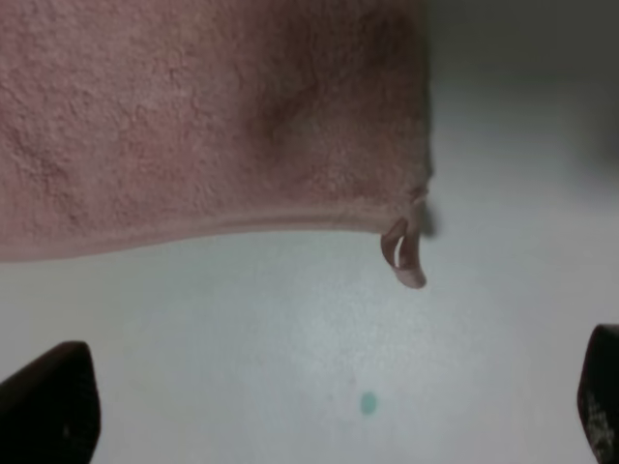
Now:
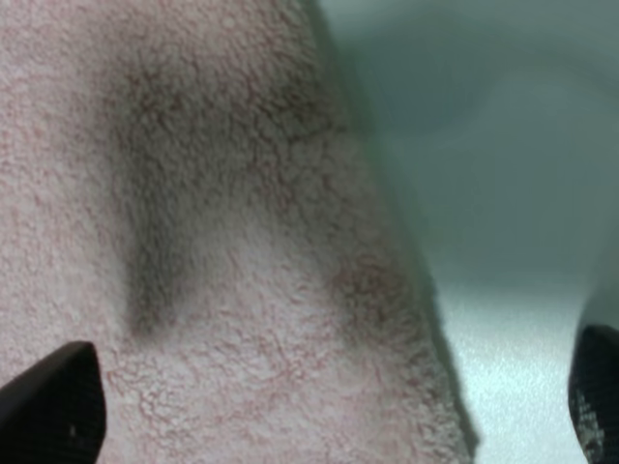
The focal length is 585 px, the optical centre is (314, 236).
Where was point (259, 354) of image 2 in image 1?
[296, 70]
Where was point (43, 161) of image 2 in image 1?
out of view
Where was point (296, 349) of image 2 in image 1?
[325, 69]
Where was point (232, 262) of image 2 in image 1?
out of view
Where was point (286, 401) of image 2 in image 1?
[308, 109]
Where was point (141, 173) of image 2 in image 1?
out of view
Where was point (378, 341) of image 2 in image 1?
[388, 68]
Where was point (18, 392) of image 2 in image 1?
on the gripper
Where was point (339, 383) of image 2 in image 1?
[351, 98]
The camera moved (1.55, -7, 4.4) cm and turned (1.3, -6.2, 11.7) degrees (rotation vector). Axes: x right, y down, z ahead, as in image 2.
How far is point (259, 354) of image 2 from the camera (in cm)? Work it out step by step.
Same point in image 1: (296, 70)
Lens distortion: small
With the camera's turn undone = (296, 70) rotated by (-1.3, 6.2, -11.7) degrees = (327, 85)
Shift in y = 85 − 354 = -269 px
Pixels from centre = 85 − 236 = -151 px
Depth = (focal length × move down − pixels from centre × move ahead) ÷ shift = (585 × (-7) − (-151) × 4.4) ÷ (-269) = (-4095 − (-664.4)) ÷ (-269) = -3430.6 ÷ (-269) = 12.8 cm
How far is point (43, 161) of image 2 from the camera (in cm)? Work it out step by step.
Same point in image 1: out of view, so can't triangulate
Depth by eye ≈ 12.9 cm
